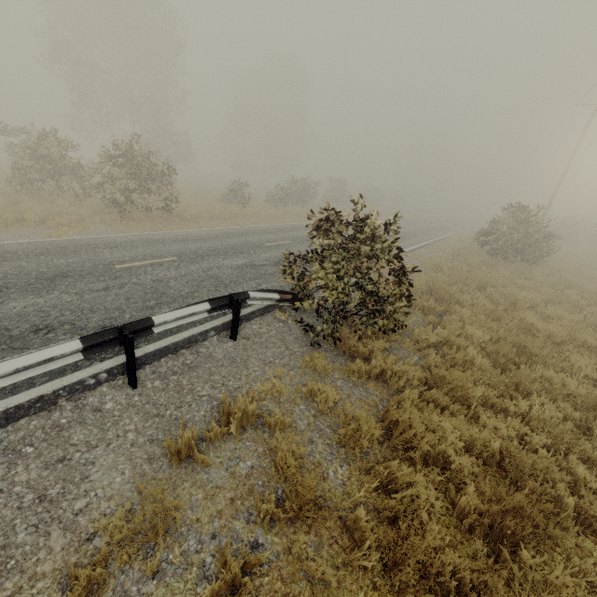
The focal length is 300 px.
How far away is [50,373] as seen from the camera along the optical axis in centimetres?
405

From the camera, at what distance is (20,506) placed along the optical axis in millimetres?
2730

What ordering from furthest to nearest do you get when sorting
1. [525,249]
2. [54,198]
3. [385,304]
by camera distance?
[525,249] → [54,198] → [385,304]

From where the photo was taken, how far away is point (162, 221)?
583 inches

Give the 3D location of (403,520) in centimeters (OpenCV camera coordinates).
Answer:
(112, 238, 320)

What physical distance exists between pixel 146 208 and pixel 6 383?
13.6m

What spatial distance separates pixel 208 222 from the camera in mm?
16391

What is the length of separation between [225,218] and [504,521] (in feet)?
58.2

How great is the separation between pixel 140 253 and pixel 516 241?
19.8 m

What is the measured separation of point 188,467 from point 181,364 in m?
1.90

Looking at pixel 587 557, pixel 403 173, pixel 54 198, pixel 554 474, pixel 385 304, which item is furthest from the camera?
pixel 403 173

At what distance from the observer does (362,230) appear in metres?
5.29

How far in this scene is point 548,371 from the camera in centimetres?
604

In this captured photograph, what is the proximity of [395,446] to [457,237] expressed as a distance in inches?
1058

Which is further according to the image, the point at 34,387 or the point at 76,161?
the point at 76,161

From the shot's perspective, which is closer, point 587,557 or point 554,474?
point 587,557

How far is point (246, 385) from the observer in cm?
467

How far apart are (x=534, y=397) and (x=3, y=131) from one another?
26.4m

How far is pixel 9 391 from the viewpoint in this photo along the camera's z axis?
3.69 metres

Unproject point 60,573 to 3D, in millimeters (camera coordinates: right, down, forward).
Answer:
(-1878, 2164, 2352)

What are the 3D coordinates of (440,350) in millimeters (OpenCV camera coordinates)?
(3198, 1164, 6711)

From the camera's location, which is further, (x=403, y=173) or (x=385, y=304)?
(x=403, y=173)
